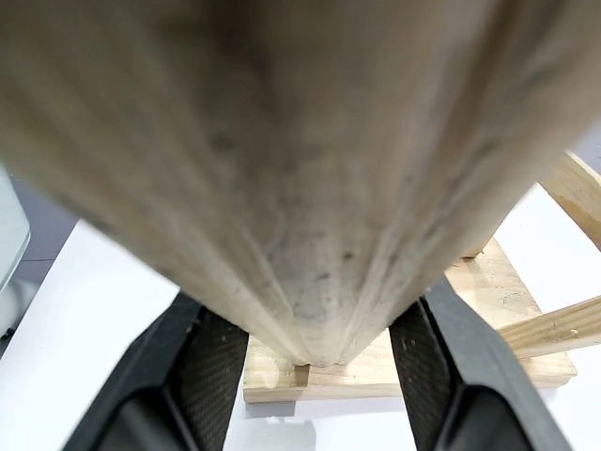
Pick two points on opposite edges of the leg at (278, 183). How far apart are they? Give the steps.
Real size ≈ 7.2 cm
Edges: (30, 183), (533, 183)
Apparent size = 533 − 30 = 503 px
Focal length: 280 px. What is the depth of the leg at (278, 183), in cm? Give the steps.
Depth = focal length × real size ÷ apparent size = 280 × 7.2 ÷ 503 = 4.0 cm
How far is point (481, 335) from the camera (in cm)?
5.9
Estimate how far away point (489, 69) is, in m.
0.030
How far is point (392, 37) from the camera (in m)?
0.028
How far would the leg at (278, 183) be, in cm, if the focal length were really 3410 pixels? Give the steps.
Depth = focal length × real size ÷ apparent size = 3410 × 7.2 ÷ 503 = 48.8 cm
